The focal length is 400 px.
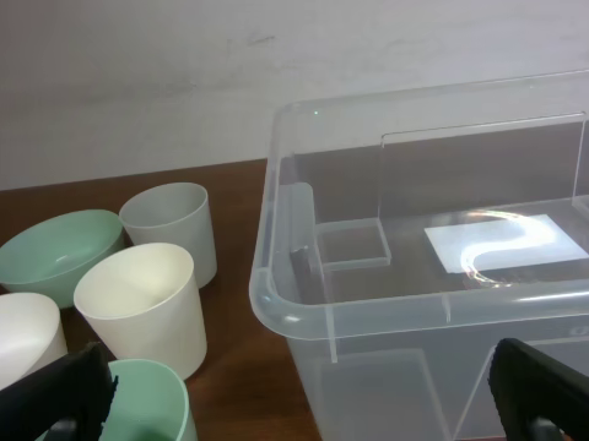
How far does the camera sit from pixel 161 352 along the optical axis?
267 millimetres

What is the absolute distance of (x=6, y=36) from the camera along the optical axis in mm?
534

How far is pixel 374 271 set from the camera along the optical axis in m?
0.359

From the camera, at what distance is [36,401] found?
7.1 cm

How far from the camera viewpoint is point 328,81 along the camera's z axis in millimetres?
563

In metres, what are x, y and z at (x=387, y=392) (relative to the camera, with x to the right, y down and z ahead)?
(0.042, 0.079, 0.180)

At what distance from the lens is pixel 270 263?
0.170m

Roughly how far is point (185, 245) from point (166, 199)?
66mm

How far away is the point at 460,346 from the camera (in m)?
0.159

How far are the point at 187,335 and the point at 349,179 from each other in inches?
8.34

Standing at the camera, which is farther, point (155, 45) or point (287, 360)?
point (155, 45)

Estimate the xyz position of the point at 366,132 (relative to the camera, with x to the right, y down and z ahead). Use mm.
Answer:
(67, -82, 369)

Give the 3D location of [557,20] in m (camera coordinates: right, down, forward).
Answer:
(0.351, -0.267, 0.516)

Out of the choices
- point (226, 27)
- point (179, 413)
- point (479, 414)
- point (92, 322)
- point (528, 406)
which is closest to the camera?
point (528, 406)

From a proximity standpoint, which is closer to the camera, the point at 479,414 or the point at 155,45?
the point at 479,414

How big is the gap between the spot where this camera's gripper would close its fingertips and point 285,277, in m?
0.102

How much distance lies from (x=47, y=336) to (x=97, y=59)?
1.293ft

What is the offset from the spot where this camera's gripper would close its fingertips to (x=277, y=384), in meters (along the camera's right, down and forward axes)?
(-0.013, 0.082, 0.187)

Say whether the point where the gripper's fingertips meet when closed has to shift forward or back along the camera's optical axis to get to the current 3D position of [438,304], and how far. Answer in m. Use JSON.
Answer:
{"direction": "forward", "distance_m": 0.047}

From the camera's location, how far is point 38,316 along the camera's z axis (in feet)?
1.050

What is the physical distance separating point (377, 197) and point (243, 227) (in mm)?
156

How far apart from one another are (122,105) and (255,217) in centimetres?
28.0

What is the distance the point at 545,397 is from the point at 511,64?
23.40 inches

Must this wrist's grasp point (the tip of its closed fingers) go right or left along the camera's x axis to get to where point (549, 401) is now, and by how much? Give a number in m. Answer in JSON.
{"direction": "right", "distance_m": 0.046}

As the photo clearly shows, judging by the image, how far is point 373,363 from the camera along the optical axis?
165 mm

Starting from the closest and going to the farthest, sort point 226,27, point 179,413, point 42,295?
1. point 179,413
2. point 42,295
3. point 226,27
